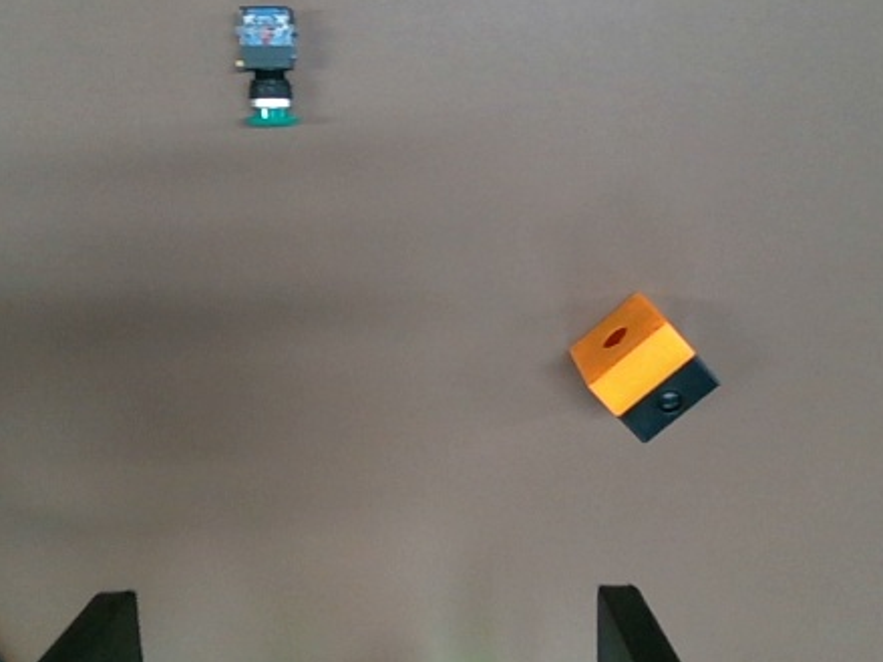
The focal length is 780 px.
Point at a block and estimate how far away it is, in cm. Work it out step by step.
Location: (642, 369)
Edges: (602, 322), (679, 415)
Apparent span = √((679 - 602)² + (415 - 322)²) = 121 px
Actual span ≈ 9.0 cm
Depth = focal length × actual span / apparent span = 780 × 9.0 / 121 = 58.0 cm
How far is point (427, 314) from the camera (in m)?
0.61
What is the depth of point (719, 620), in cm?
71.6
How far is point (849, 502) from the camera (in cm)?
67.5
